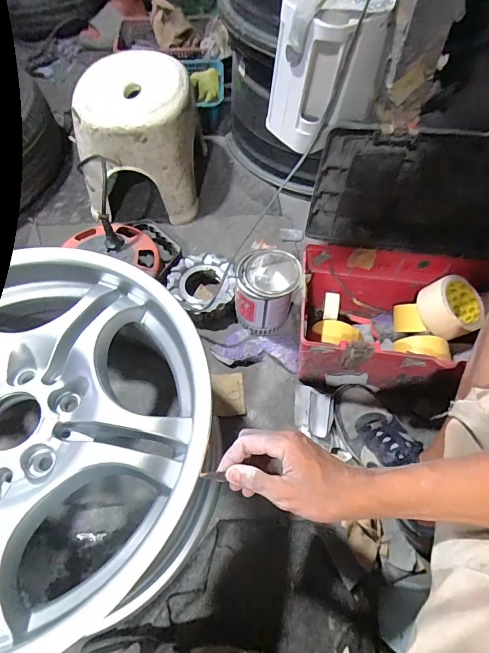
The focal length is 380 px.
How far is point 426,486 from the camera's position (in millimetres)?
318

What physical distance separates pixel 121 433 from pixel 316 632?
1.218ft

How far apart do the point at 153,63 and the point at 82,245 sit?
1.317 feet

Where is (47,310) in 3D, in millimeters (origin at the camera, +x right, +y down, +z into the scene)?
(-301, -24, 580)

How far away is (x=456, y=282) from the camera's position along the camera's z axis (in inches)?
25.22

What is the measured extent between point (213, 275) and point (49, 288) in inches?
11.96

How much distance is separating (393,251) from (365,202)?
104 millimetres

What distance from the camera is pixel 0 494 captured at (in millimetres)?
411

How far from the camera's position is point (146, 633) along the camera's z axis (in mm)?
486

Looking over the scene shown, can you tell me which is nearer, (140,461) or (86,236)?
(140,461)

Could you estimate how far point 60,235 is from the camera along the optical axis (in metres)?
0.852

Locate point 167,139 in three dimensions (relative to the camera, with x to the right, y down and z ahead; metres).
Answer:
(-0.144, -0.348, 0.709)

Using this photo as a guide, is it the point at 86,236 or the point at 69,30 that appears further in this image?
the point at 69,30

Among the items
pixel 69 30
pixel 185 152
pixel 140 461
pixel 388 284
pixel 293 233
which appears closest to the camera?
pixel 140 461

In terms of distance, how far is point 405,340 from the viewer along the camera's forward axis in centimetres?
63.2

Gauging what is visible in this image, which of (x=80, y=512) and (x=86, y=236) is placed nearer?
(x=80, y=512)

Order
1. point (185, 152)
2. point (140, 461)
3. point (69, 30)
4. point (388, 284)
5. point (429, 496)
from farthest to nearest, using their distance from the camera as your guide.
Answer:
point (69, 30), point (185, 152), point (388, 284), point (140, 461), point (429, 496)

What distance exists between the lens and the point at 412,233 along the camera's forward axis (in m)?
0.639

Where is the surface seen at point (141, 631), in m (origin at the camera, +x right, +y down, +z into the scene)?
(-0.131, 0.391, 0.487)

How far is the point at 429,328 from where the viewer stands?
0.633 m

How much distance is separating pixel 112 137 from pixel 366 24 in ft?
1.493

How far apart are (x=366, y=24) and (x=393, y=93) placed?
0.263ft

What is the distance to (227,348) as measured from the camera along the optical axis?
706 millimetres
